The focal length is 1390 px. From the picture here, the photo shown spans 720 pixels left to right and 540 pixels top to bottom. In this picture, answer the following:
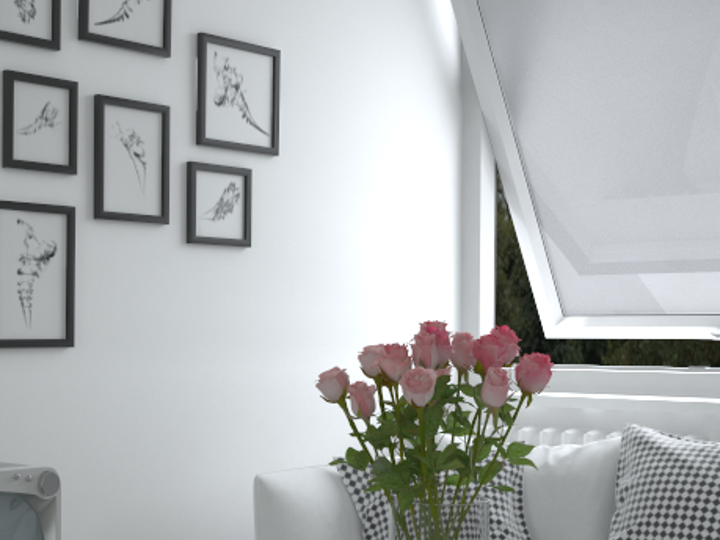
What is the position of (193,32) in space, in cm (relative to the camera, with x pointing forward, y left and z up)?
(333, 40, 56)

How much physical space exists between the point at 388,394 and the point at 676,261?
939mm

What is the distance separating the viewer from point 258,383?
349 cm

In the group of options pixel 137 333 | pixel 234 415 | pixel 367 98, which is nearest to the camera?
pixel 137 333

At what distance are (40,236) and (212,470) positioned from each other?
775mm

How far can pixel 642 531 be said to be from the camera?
10.3 ft

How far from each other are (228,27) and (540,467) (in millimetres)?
1310

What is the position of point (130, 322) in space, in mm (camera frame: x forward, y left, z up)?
(3141, 521, -119)

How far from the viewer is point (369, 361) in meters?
2.31

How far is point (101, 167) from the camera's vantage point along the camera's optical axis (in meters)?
3.06

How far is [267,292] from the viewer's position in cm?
353

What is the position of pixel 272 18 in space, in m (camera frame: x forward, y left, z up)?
(3.57, 0.23, 0.64)

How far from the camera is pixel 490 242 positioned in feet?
14.0

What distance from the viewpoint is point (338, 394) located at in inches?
89.4

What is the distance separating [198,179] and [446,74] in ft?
3.75

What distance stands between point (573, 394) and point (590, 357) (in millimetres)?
4874

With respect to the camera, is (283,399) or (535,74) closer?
(283,399)

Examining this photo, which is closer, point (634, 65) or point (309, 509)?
point (309, 509)

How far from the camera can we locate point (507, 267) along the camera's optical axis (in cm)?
907

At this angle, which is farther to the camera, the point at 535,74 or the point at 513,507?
the point at 535,74

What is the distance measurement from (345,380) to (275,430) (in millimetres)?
1291

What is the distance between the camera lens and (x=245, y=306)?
11.3 feet

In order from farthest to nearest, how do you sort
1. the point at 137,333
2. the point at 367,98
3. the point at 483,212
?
the point at 483,212 → the point at 367,98 → the point at 137,333
